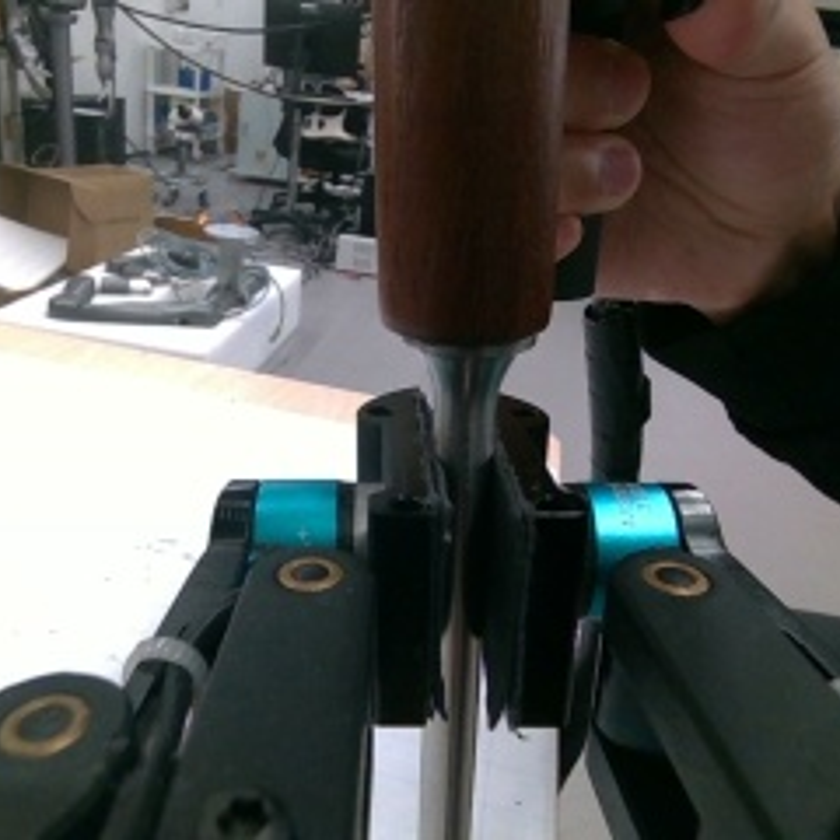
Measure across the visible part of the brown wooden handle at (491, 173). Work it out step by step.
Real size ≈ 1.9 cm
Edges: (379, 173), (554, 173)
Size in the image = 554 − 379 = 175 px
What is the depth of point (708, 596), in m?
0.07
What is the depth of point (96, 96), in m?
3.75
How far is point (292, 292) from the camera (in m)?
2.42
